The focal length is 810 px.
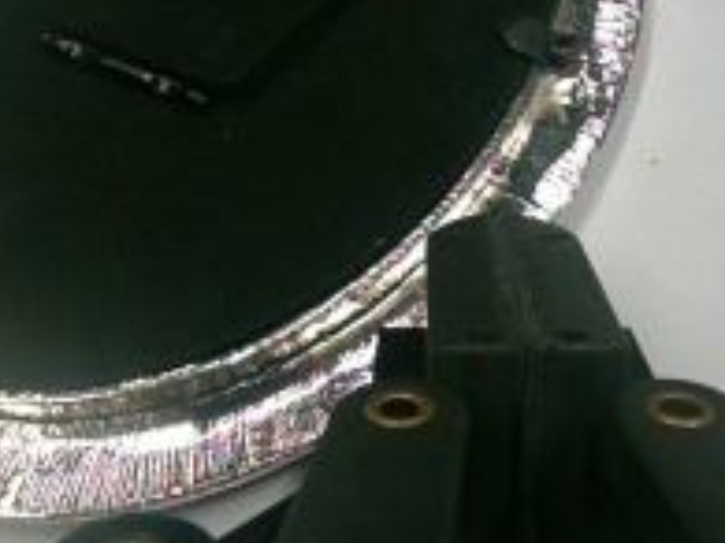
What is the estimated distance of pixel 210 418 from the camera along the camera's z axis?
0.321 ft

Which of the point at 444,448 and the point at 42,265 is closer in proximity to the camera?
the point at 444,448

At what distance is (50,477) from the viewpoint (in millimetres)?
104

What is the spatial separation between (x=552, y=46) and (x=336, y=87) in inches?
1.33

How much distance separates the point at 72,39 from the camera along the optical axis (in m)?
0.13

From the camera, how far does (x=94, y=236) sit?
11.1 cm

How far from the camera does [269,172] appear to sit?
4.43 inches

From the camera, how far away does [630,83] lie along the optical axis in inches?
5.27

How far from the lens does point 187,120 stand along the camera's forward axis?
11.9 centimetres

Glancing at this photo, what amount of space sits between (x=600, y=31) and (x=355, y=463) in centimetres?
9.4

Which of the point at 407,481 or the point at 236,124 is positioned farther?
the point at 236,124

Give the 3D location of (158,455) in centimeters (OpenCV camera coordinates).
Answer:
(-2.4, 2.2, 9.8)

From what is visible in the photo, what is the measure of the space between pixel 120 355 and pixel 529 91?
67 millimetres

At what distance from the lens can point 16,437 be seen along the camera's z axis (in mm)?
107

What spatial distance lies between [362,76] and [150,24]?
0.04m

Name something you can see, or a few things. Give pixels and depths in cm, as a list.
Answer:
- foil tray (195,433): 9.7 cm

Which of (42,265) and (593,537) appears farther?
(42,265)

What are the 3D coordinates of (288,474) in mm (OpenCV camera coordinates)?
(-9, 24, 96)
